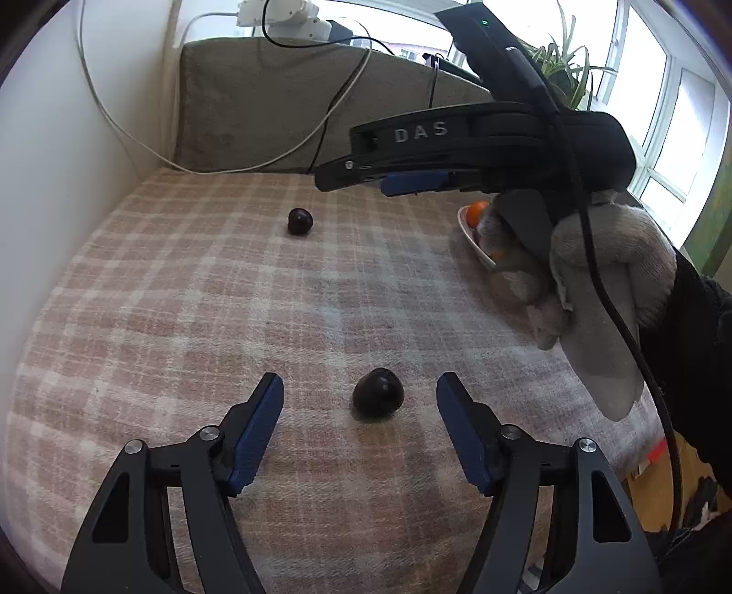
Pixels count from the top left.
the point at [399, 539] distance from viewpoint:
9.7cm
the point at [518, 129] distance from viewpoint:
7.5cm
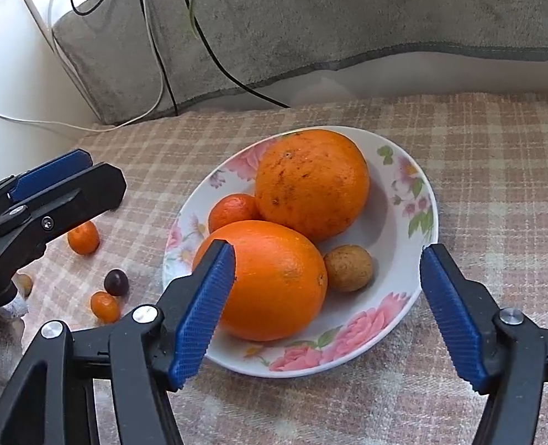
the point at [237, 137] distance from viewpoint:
34.4cm
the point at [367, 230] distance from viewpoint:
21.0cm
